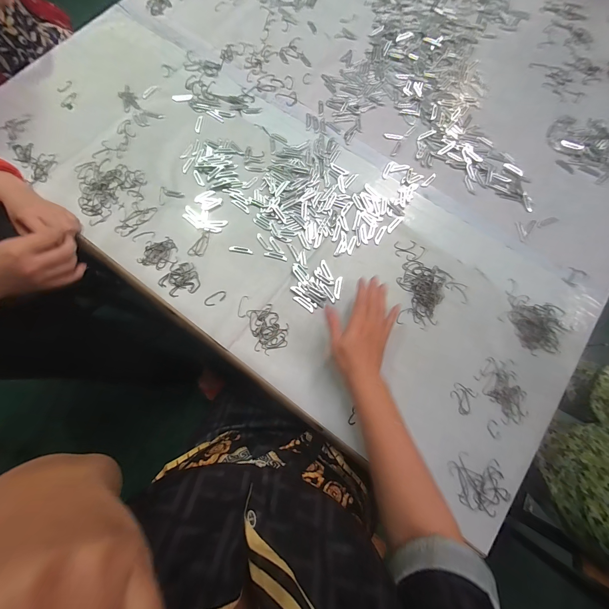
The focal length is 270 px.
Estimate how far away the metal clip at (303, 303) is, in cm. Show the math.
Opposite edges: (295, 295), (315, 310)
Physical span ≈ 4.3 cm
Span in pixels = √((315 - 295)² + (310 - 295)²) = 25 px
Distance from the camera = focal length · physical span / span in pixels = 270 · 4.3 / 25 = 46.4 cm
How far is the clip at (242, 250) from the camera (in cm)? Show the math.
Opposite edges: (228, 248), (252, 252)
Physical span ≈ 4.4 cm
Span in pixels = √((252 - 228)² + (252 - 248)²) = 24 px
Distance from the camera = focal length · physical span / span in pixels = 270 · 4.4 / 24 = 49.5 cm
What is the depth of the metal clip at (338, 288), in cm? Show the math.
Opposite edges: (339, 276), (335, 299)
Physical span ≈ 4.1 cm
Span in pixels = √((339 - 335)² + (299 - 276)²) = 23 px
Distance from the camera = focal length · physical span / span in pixels = 270 · 4.1 / 23 = 48.1 cm
